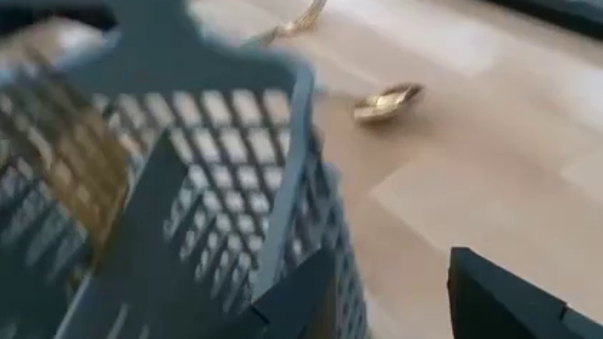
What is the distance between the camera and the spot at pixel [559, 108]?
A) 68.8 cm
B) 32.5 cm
B
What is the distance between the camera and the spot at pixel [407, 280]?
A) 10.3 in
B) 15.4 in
A
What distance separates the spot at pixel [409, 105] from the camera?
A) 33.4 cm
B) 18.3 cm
A
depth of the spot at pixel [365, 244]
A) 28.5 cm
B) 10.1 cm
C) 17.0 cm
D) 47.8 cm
A
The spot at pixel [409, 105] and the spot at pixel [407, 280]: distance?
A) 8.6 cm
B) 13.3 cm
B
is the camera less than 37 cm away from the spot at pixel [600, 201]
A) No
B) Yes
B
